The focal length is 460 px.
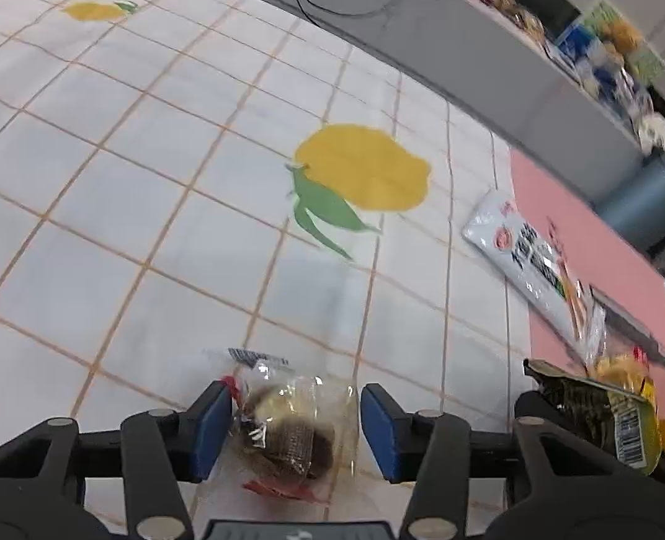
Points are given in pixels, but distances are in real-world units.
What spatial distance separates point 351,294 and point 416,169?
0.398 feet

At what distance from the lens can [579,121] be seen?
52.10 inches

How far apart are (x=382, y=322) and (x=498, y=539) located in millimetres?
166

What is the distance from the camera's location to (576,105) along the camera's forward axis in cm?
128.7

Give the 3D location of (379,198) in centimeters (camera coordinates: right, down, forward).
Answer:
(2.8, -4.2, 26.6)

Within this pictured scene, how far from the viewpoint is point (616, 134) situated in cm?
131.9

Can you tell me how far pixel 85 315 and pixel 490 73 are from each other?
142.1 centimetres

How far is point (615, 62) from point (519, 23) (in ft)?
1.176

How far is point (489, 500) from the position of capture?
0.639 feet

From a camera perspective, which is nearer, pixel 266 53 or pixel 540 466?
pixel 540 466

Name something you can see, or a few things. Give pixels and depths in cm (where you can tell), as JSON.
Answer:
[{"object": "clear-wrapped brown snack", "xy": [290, 429]}, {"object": "lemon-print tablecloth", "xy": [111, 194], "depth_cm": 18.4}]

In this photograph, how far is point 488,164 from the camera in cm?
36.3

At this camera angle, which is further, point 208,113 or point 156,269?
point 208,113

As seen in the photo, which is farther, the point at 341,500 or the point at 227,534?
the point at 341,500

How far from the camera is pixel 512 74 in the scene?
126.8 cm

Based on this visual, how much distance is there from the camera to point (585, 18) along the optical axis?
4.139 ft

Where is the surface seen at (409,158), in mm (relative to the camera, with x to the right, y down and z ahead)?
(52, -75, 302)

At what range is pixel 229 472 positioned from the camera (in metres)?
0.148
